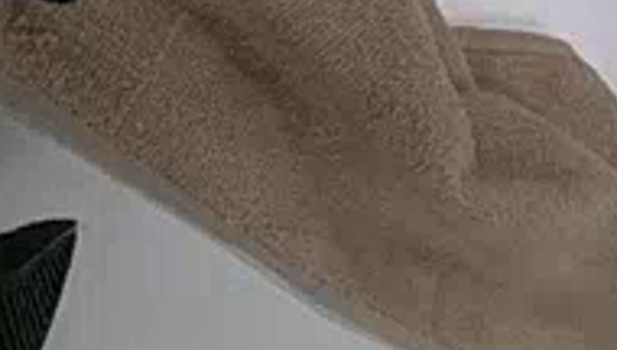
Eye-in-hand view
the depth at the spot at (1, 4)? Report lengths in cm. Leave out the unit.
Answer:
20.1
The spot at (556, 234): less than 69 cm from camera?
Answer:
yes
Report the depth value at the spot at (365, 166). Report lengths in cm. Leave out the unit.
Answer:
24.8
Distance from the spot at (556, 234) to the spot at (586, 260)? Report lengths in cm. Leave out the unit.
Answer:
2.3
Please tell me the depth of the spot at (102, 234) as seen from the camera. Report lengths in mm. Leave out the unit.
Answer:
224
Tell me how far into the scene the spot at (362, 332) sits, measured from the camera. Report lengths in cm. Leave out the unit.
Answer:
26.9
